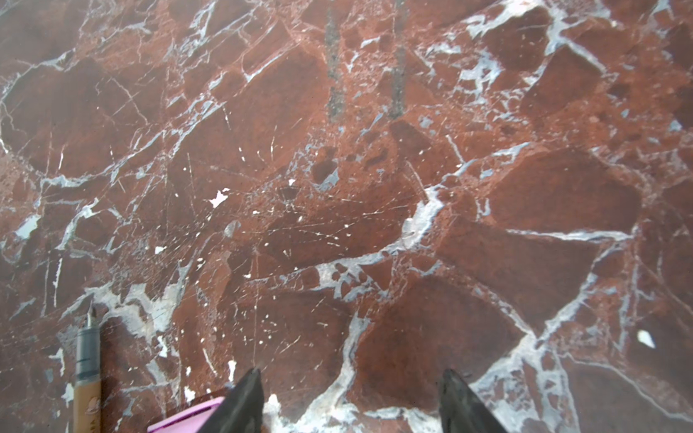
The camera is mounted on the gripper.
At what distance from the camera does the surface at x=471, y=289 appear? 14.9 cm.
Could you estimate how far the surface at x=606, y=120 is from the camera? 16.0 cm.
Determine whether the surface at x=87, y=96 or the surface at x=394, y=145 is closer to the camera. The surface at x=394, y=145.
What's the depth to the surface at x=333, y=384? 14.8 cm.
Quick one: depth of the surface at x=41, y=185? 22.2 cm.
distance from camera to the surface at x=55, y=115? 24.1 cm.
Estimate the true distance between the surface at x=55, y=115 and the surface at x=333, y=384. 30.7 cm.
